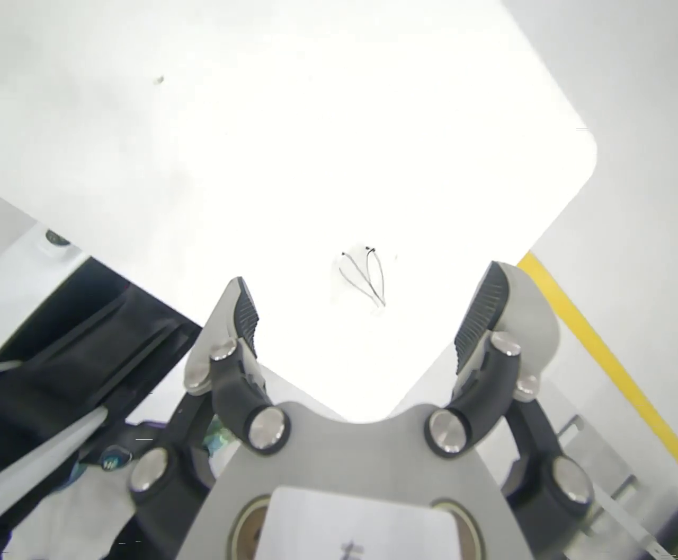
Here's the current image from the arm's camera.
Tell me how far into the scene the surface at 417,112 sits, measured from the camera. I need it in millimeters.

about 328 mm

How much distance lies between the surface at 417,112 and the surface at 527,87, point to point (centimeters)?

about 17.7 cm

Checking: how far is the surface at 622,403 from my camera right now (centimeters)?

about 139.6 cm

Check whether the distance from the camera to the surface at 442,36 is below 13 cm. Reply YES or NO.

NO

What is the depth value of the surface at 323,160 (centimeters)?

about 31.6 cm

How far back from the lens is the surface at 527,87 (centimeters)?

about 35.1 cm

